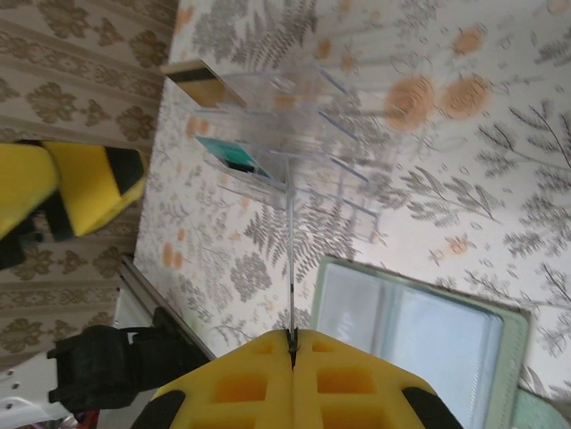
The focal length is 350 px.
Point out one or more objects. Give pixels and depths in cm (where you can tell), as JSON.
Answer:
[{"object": "pale sage-green soft card holder", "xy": [420, 334], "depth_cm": 23.3}, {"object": "teal-green card", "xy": [234, 158], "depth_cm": 33.7}, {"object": "thin plastic credit card", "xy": [292, 260]}, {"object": "clear plastic compartment tray", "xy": [308, 115]}, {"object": "floral-printed desk", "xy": [500, 134], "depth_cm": 21.0}]

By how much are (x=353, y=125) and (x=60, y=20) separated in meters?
0.56

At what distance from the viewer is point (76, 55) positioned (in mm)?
589

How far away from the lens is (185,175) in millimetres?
531

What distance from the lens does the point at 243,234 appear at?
404mm

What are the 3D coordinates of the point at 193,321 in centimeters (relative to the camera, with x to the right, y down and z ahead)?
(-12.5, 14.6, 47.5)

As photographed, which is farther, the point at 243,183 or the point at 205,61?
the point at 205,61

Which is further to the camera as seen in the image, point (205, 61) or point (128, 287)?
point (128, 287)

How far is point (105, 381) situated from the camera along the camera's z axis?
378 mm

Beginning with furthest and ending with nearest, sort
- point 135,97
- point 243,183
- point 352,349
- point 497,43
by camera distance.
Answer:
point 135,97, point 243,183, point 497,43, point 352,349

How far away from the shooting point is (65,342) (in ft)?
1.31

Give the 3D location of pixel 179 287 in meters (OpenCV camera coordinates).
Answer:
(-0.157, 0.107, 0.516)

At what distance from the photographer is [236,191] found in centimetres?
42.2

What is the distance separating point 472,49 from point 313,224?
180mm

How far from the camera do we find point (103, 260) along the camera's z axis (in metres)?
0.70

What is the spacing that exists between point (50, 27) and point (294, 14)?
1.447 feet

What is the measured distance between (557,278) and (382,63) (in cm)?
19.4

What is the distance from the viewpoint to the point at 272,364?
7.3cm
